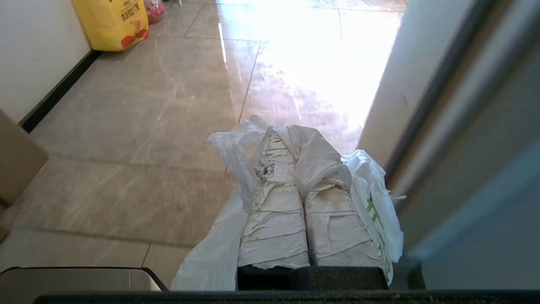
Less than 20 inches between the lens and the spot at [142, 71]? No.
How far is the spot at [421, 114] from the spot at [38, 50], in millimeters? 1340 millimeters.
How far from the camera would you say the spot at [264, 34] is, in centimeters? 146.2 centimeters.
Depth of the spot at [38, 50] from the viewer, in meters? 1.051 meters.
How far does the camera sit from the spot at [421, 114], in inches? 15.1 inches.
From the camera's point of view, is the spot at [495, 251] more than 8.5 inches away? Yes.
